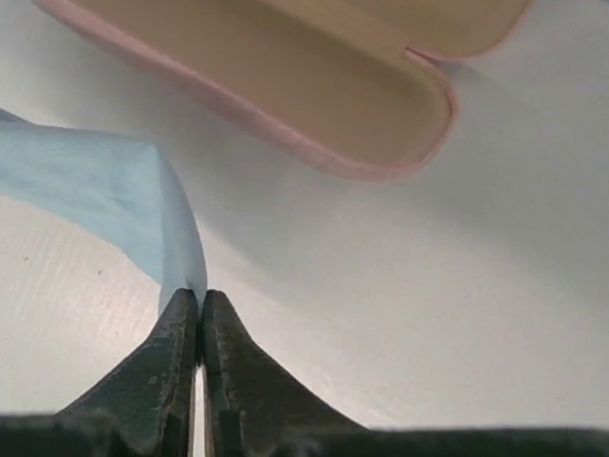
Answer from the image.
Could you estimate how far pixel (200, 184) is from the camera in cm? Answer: 23 centimetres.
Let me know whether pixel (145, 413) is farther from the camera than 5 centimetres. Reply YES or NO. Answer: YES.
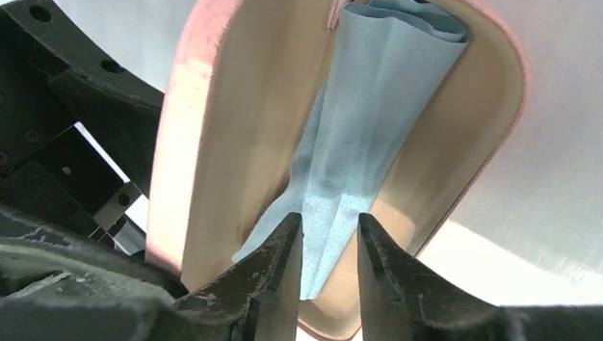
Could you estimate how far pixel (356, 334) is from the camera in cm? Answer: 20 centimetres.
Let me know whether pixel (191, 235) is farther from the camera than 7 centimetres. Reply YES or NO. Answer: YES.
